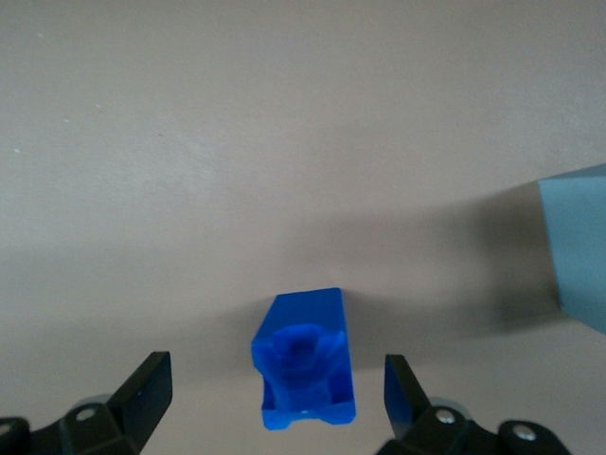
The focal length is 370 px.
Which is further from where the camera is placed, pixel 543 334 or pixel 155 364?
pixel 543 334

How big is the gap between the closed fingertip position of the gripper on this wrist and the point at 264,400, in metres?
0.037

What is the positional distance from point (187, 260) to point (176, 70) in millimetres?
124

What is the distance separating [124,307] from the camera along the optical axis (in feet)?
0.820

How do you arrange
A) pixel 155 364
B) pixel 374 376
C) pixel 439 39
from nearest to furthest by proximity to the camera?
1. pixel 155 364
2. pixel 439 39
3. pixel 374 376

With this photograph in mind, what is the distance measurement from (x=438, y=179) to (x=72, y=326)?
269mm

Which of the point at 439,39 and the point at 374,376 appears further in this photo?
the point at 374,376

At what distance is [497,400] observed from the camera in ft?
0.798

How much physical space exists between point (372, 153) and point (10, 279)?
10.37 inches

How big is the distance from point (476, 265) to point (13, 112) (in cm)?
32.3

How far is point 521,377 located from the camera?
24.1cm

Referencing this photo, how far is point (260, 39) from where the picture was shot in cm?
23.0

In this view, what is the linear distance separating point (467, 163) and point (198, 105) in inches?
6.95

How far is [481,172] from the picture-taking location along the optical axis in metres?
0.231

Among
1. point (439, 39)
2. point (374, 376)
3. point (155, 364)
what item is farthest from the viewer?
point (374, 376)

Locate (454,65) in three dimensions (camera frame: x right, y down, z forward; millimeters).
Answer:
(92, -101, 226)

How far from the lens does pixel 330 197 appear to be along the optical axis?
0.778 feet

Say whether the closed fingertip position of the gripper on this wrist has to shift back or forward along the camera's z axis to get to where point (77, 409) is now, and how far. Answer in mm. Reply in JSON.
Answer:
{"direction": "back", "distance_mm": 57}

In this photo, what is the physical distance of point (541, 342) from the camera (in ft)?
0.782

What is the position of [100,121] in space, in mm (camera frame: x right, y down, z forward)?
(-137, -70, 240)

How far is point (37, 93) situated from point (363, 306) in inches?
10.18

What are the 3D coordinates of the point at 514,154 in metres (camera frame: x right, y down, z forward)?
(0.131, -0.047, 0.229)

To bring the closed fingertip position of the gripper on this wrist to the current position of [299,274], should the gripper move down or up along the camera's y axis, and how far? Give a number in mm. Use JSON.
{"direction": "up", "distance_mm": 23}

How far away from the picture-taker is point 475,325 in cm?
24.0

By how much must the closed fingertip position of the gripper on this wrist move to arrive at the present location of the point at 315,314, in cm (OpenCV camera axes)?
(1.4, -0.8, 3.8)

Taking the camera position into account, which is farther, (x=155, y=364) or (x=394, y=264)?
(x=394, y=264)

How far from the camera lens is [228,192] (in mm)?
240
